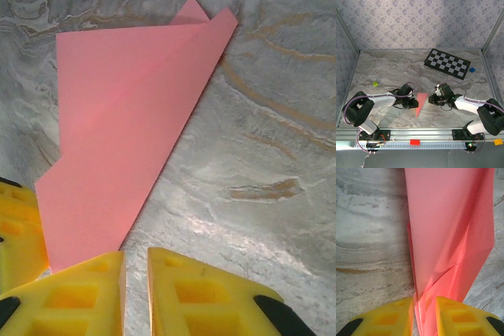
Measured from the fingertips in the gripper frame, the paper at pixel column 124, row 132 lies 5 mm left, 17 mm up and 65 mm forward.
